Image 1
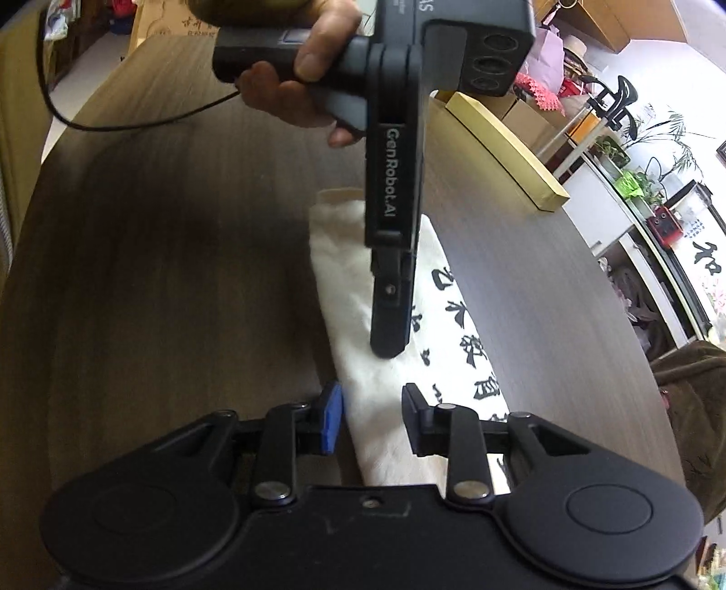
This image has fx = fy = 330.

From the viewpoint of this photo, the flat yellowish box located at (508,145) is 569 mm away.
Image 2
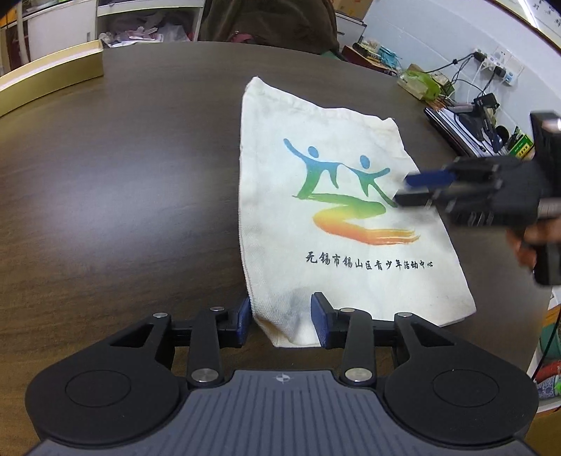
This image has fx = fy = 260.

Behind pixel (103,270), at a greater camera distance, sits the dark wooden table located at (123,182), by 42 mm.
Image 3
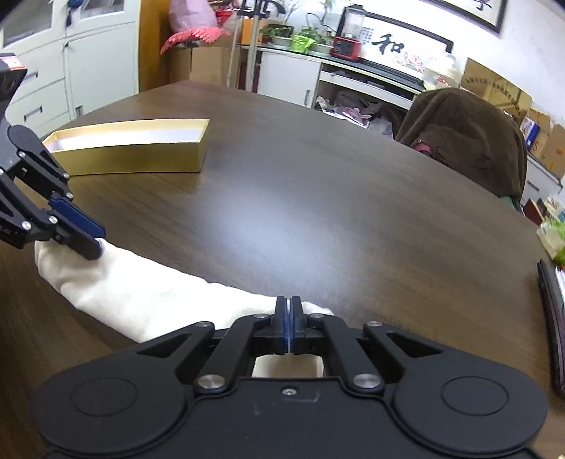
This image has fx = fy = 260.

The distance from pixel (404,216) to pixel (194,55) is 1841 mm.
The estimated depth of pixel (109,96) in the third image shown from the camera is 1179 mm.
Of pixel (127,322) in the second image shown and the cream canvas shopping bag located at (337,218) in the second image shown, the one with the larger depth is the cream canvas shopping bag located at (337,218) in the second image shown.
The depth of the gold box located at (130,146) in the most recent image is 291 mm.
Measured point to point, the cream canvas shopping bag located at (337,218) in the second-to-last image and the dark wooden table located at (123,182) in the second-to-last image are 194 mm apart.
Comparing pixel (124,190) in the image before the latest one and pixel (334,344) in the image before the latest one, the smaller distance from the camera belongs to pixel (334,344) in the image before the latest one.
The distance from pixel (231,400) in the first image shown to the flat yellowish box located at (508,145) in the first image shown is 646 mm.
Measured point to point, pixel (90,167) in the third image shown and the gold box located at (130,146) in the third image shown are 79 mm apart.
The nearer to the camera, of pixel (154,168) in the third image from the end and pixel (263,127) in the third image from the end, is pixel (154,168) in the third image from the end.
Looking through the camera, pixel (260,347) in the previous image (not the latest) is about 161 mm away.
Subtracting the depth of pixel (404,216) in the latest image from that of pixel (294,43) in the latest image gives 1099 mm.
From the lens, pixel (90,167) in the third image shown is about 296 mm away.
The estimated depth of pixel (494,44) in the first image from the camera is 115 mm.
